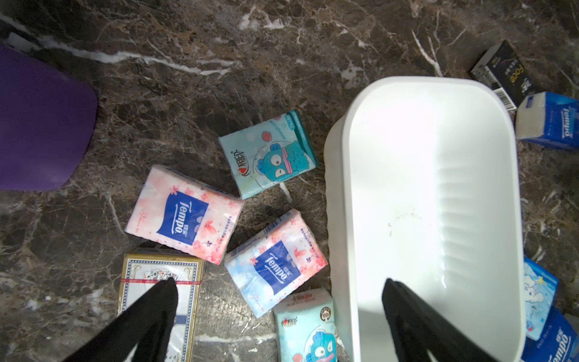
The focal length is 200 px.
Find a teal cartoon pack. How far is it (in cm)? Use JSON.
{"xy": [268, 151], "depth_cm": 16.9}
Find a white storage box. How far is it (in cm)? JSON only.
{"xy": [421, 152], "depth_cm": 23.1}
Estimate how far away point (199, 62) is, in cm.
18.7
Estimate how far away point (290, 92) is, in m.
0.204
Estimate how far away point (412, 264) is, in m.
0.225
